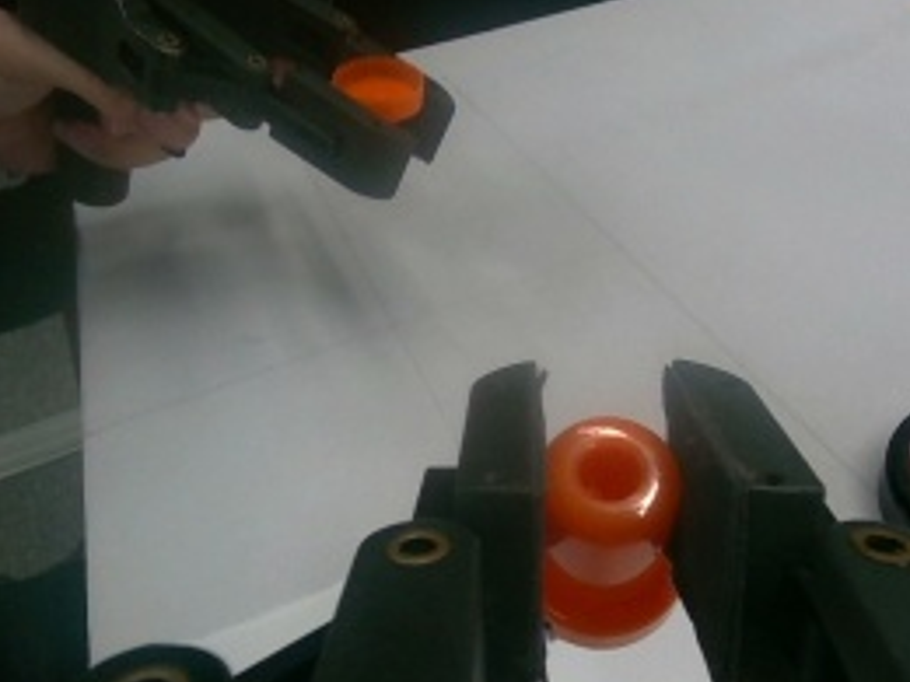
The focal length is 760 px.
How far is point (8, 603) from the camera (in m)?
0.308
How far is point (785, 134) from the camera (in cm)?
34.8
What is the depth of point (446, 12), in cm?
50.9
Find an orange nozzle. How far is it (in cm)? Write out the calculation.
Position in the image: (376, 78)
Edges: (337, 89), (421, 89)
Size in the image = 421 - 337 = 84 px
Real size: about 2.4 cm
Distance = focal length * real size / size in the image = 760 * 2.4 / 84 = 21.7 cm
